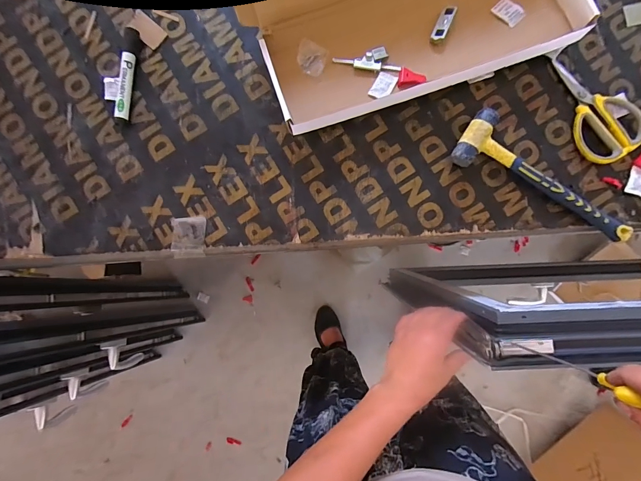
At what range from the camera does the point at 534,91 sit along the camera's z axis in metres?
0.461

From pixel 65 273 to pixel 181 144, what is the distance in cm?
78.6

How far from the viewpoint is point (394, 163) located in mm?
457

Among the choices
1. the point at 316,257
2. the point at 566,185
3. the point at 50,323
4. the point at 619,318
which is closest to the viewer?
the point at 619,318

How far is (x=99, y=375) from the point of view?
84.8 cm

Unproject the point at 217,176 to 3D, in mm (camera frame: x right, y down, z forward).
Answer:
(-144, -89, 459)

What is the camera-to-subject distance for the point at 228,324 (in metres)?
1.278

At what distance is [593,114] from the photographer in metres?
0.451

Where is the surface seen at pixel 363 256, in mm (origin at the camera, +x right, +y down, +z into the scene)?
(141, 52, 1083)

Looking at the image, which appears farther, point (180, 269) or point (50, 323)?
point (180, 269)

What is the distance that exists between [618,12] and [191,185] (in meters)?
0.651

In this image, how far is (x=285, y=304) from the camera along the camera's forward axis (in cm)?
127.4

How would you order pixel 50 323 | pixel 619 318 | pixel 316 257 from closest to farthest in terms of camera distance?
pixel 619 318, pixel 50 323, pixel 316 257

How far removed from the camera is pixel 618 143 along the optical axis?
17.55 inches

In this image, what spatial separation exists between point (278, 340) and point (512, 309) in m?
0.996

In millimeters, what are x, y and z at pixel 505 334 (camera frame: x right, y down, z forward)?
(223, 114, 399)

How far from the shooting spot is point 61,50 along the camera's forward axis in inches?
18.45

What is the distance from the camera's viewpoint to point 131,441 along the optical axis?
128.9cm

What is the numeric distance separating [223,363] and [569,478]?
133.4 centimetres

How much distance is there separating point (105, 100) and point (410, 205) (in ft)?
1.490

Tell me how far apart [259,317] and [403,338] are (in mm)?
920

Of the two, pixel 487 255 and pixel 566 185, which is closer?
pixel 566 185

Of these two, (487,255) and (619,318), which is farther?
(487,255)
